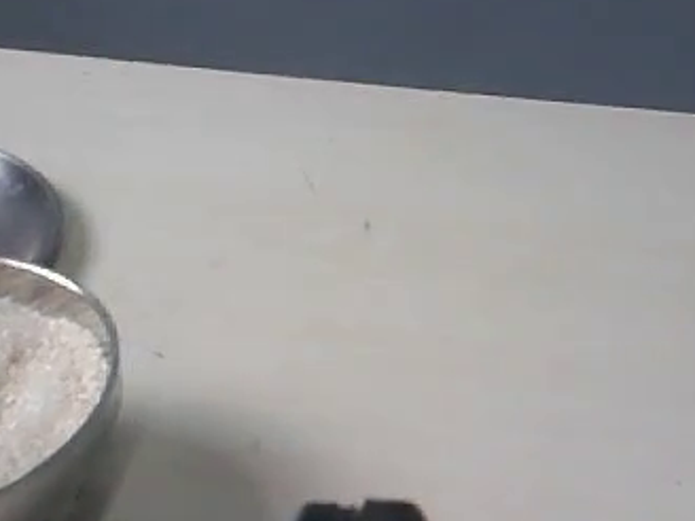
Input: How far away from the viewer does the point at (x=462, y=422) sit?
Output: about 0.41m
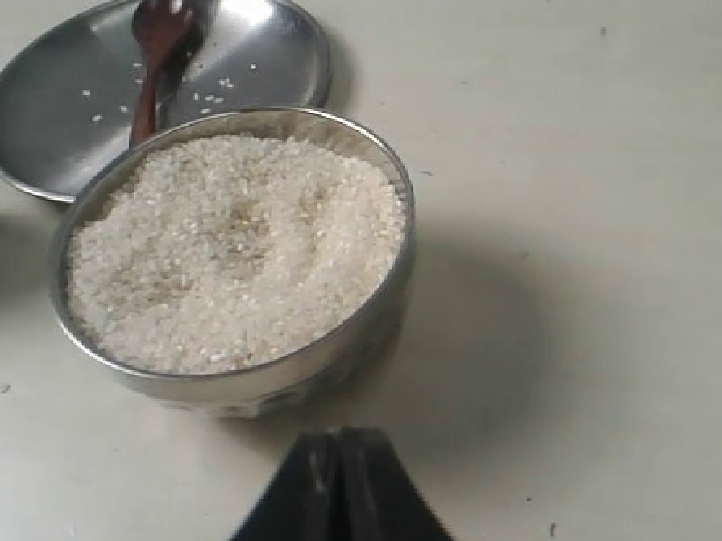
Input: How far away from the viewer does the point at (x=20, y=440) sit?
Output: about 0.32m
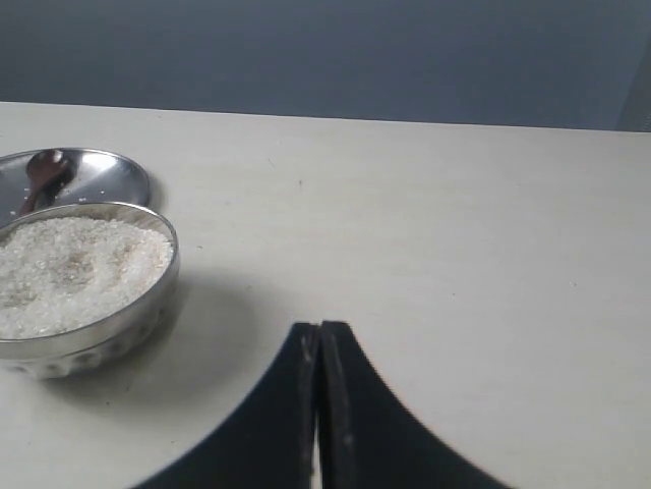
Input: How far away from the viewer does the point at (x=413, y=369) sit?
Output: about 0.33m
